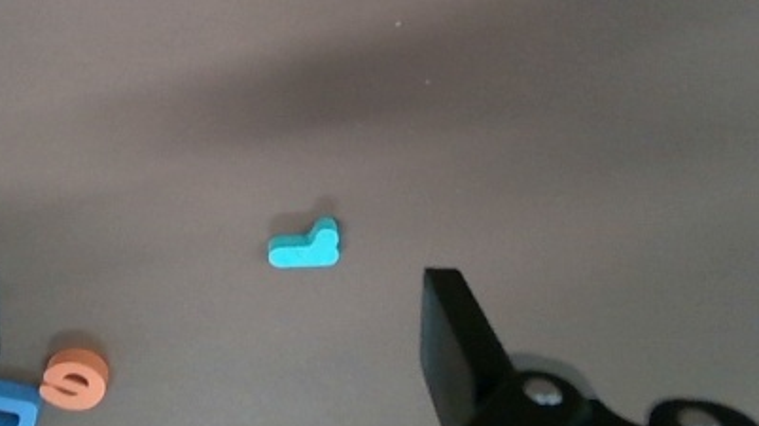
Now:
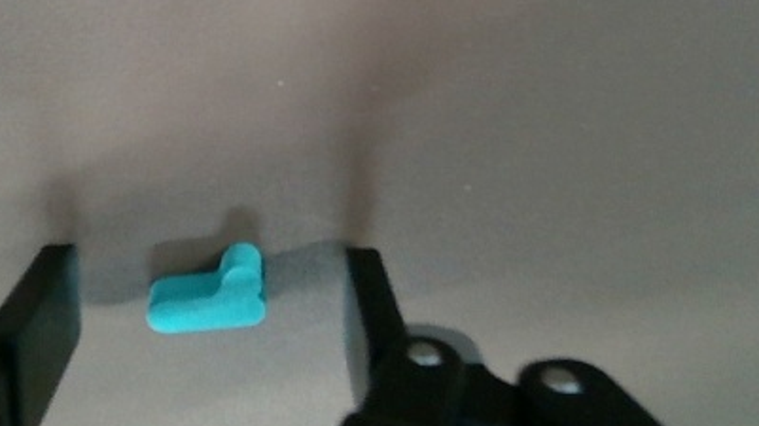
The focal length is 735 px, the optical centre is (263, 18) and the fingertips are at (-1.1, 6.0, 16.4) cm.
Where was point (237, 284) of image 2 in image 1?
[323, 240]
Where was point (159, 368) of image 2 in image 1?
[271, 289]
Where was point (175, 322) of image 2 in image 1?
[283, 260]
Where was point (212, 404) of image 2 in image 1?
[299, 315]
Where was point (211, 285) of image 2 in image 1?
[306, 239]
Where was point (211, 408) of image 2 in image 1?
[298, 317]
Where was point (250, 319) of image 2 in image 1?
[329, 261]
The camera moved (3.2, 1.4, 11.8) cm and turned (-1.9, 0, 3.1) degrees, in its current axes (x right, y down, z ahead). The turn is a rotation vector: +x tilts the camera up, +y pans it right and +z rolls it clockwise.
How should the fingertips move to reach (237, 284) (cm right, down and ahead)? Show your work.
Match in image 1: (323, 240)
Lens distortion: small
Without the rotation = (323, 240) rotated by (1.9, 0, -3.1) degrees = (334, 210)
Shift in x = 334 - 237 = 97 px
Pixels from centre = 334 - 263 = 71 px
Depth = (focal length * move right - pixels from centre * move ahead) / shift = (735 * 3.2 - 71 * 11.8) / 97 = (2352 - 837.8) / 97 = 1514.2 / 97 = 15.6 cm
Right of the camera = (x - centre x) * depth / focal length = (237 - 263) * 15.6 / 735 = -0.6 cm
Down from the camera = (y - centre y) * depth / focal length = (284 - 18) * 15.6 / 735 = 5.6 cm
Offset = (right, down, depth) - fingertips = (-0.6, 5.6, 15.6) - (-1.1, 6.0, 16.4) = (0.5, -0.4, -0.8) cm
Between the fingers? yes
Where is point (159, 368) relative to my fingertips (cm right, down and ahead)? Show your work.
Match in image 1: (271, 289)
Lens distortion: small
Without the rotation = (271, 289) rotated by (1.9, 0, -3.1) degrees = (285, 261)
Shift in x = 285 - 159 = 126 px
Pixels from centre = 285 - 263 = 22 px
Depth = (focal length * move right - pixels from centre * move ahead) / shift = (735 * 3.2 - 22 * 11.8) / 126 = (2352 - 259.6) / 126 = 2092.4 / 126 = 16.6 cm
Right of the camera = (x - centre x) * depth / focal length = (159 - 263) * 16.6 / 735 = -2.3 cm
Down from the camera = (y - centre y) * depth / focal length = (368 - 18) * 16.6 / 735 = 7.9 cm
Offset = (right, down, depth) - fingertips = (-2.3, 7.9, 16.6) - (-1.1, 6.0, 16.4) = (-1.2, 1.9, 0.2) cm
Between the fingers? no
